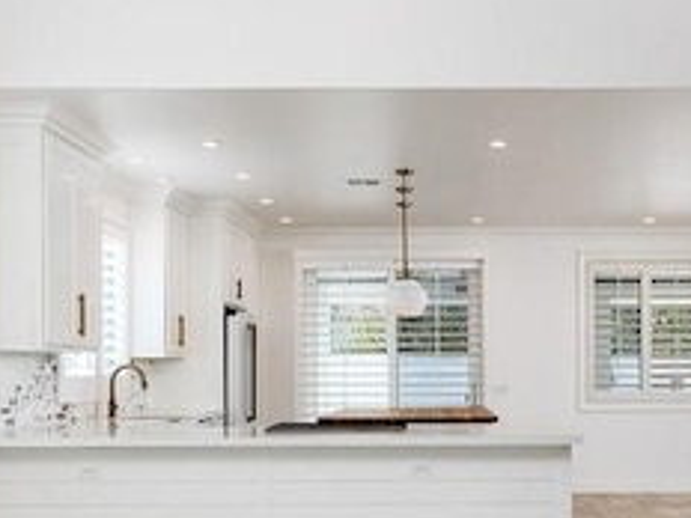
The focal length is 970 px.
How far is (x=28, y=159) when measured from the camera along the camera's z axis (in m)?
5.31

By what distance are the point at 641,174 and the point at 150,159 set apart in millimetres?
3404

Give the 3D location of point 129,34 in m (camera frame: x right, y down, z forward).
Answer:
(-1.02, -1.06, 4.99)

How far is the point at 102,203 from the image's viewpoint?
264 inches

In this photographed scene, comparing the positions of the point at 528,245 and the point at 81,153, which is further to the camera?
the point at 528,245

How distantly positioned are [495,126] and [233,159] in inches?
74.4

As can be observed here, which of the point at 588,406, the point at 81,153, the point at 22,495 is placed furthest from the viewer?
the point at 588,406

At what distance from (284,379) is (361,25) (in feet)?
18.5

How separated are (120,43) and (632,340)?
20.9ft

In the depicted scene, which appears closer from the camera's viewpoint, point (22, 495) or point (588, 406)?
point (22, 495)

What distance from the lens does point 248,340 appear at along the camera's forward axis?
9.01 metres

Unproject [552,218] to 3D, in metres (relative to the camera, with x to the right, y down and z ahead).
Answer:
(1.96, -0.36, 9.06)

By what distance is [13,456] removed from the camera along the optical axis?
4.94 metres

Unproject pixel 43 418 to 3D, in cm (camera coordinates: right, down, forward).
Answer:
(-170, 92, 562)

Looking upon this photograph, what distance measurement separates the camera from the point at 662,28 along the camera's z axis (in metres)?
4.74

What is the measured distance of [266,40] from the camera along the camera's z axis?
4912 millimetres

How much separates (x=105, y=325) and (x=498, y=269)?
4264mm

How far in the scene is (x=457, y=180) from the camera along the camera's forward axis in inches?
283

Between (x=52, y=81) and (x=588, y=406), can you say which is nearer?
(x=52, y=81)

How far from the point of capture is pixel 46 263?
524 centimetres

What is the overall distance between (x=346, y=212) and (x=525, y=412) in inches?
108

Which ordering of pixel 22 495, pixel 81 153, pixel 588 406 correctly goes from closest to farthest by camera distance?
pixel 22 495 < pixel 81 153 < pixel 588 406

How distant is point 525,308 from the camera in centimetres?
965
